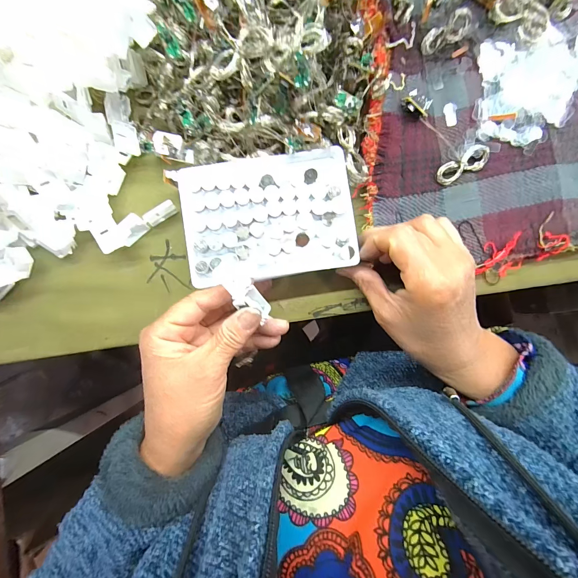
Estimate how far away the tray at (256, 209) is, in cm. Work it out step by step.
Opposite edges: (184, 229), (353, 204)
Actual span: about 13.3 cm
Span in pixels = sqrt((353 - 184)^2 + (229 - 204)^2) = 171 px
Focal length: about 310 px
Depth = focal length * actual span / span in pixels = 310 * 13.3 / 171 = 24.1 cm
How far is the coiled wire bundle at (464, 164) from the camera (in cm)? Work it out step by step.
Opposite edges: (437, 183), (489, 149)
Actual span: about 5.1 cm
Span in pixels = sqrt((489 - 437)^2 + (183 - 149)^2) = 62 px
Depth = focal length * actual span / span in pixels = 310 * 5.1 / 62 = 25.5 cm
